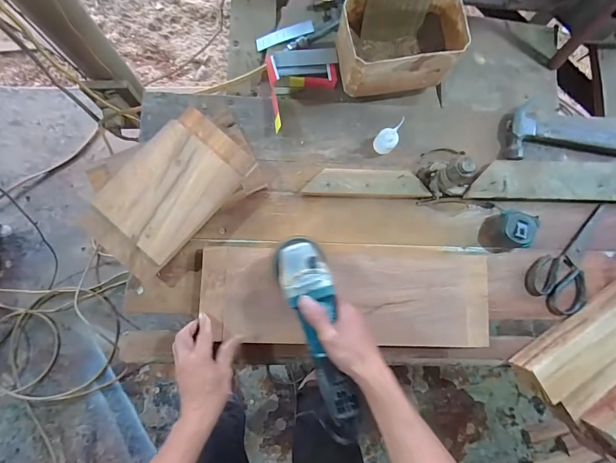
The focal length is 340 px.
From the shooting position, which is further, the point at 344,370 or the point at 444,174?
the point at 444,174

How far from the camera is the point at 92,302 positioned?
1.208m

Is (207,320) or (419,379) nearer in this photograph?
(207,320)

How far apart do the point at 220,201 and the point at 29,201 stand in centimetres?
113.1

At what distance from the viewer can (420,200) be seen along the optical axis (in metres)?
0.621

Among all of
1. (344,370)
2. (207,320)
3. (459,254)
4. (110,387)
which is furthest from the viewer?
(110,387)

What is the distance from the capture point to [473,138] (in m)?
0.655

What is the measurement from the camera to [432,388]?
1.278 meters

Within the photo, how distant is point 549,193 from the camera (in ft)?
2.050

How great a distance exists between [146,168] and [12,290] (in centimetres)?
108.9

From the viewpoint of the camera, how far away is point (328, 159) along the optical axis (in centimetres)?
62.5

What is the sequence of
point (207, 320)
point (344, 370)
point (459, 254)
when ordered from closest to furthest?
point (344, 370) → point (207, 320) → point (459, 254)

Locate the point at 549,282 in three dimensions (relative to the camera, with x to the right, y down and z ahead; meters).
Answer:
(0.437, 0.093, 0.616)

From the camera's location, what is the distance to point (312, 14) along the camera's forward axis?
2.182ft

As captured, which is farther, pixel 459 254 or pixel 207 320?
pixel 459 254

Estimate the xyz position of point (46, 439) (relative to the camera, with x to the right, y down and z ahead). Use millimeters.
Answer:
(-894, 713, 1163)

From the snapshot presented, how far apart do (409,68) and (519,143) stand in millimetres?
254

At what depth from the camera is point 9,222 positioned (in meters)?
1.287

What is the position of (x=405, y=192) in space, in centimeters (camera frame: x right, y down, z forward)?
(17.4, -6.9, 60.4)

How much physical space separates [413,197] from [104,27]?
67.72 inches

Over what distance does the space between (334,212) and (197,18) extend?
1.571 meters

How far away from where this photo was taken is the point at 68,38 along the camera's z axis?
644 mm

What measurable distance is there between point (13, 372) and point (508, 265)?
1560 millimetres
